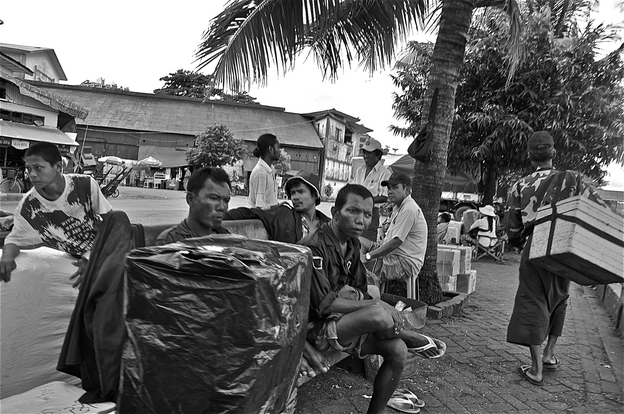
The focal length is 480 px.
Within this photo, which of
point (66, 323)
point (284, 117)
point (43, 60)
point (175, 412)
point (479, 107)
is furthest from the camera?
point (284, 117)

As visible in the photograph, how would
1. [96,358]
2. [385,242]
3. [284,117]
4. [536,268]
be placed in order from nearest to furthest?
[96,358] < [536,268] < [385,242] < [284,117]

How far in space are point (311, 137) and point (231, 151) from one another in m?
12.9

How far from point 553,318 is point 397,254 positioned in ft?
5.67

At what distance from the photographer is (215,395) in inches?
71.0

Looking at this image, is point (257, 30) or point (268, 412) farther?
point (257, 30)

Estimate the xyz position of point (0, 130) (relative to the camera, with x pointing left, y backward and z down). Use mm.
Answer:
(11259, -17359, -2778)

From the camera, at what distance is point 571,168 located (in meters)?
17.3

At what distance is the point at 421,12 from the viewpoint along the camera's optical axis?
6680 mm

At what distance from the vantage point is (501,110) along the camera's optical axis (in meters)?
15.2

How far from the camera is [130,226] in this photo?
2773 millimetres

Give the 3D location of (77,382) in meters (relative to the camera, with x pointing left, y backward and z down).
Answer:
(1.38, -2.84, 1.04)

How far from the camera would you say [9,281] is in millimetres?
3023

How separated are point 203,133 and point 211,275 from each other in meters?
35.6

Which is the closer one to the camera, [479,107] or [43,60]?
[479,107]

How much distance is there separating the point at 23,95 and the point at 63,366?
2038cm

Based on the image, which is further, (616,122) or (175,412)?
(616,122)

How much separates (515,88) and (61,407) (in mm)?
15547

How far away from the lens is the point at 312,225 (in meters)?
4.70

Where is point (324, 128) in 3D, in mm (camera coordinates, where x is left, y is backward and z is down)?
(-1267, -47375, -7696)

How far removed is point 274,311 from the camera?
1.87 metres

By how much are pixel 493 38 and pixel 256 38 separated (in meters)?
11.5

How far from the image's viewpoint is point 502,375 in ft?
14.0
